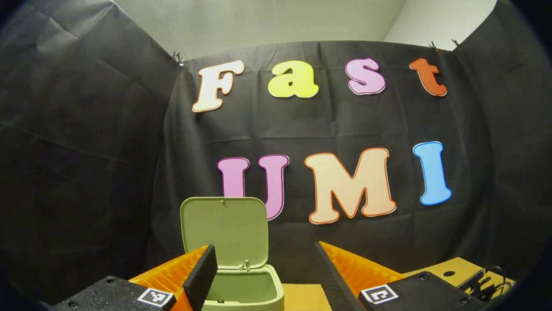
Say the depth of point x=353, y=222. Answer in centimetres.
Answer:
71.2 centimetres
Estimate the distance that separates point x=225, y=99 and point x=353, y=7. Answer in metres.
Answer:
1.925 metres
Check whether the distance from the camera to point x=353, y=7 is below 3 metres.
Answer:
Yes
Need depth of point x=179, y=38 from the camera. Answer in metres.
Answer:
1.935 metres
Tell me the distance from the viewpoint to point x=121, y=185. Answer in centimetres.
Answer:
65.2 centimetres
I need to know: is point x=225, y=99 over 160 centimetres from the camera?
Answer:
No
